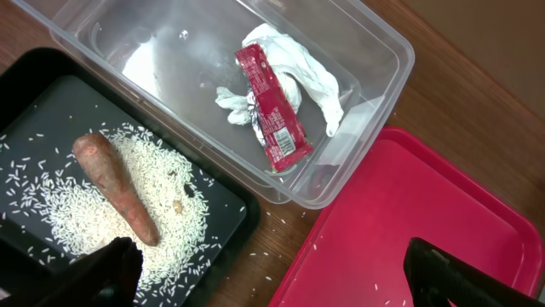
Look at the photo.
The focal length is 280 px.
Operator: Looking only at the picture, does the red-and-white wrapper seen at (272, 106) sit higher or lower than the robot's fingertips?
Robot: Higher.
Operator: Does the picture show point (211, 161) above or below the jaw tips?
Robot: Above.
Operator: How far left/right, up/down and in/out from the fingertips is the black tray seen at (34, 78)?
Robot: Left by 24.1 centimeters, up by 2.0 centimeters, forward by 21.0 centimeters.
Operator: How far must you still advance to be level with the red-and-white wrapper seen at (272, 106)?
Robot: Approximately 21.7 centimeters.
